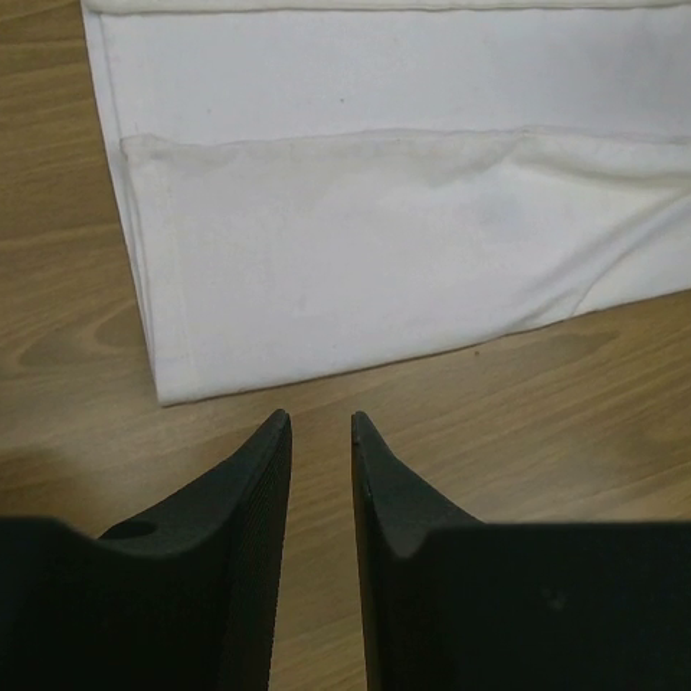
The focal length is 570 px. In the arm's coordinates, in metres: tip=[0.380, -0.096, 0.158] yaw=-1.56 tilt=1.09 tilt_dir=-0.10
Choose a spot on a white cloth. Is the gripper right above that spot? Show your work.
White cloth: pixel (364, 231)
Going straight down, the gripper lands at: (272, 443)
Gap right in the image ≈ 0.046 m
Gap up in the image ≈ 0.115 m
Image right, in the arm's axes = (cos(yaw), sin(yaw)) = (cos(-1.56), sin(-1.56)) = (0.011, -1.000)
Image up, in the arm's axes = (-sin(yaw), cos(yaw)) = (1.000, 0.011)
Move = gap right * image right + gap up * image up = 0.046 * (0.011, -1.000) + 0.115 * (1.000, 0.011) = (0.116, -0.045) m
Target = tip + move = (0.380, -0.096) + (0.116, -0.045) = (0.496, -0.141) m
Length of the move = sqrt(0.116^2 + (-0.045)^2) = 0.124 m
Lined up (within 0.02 m)? 0.124 >= 0.02, so no
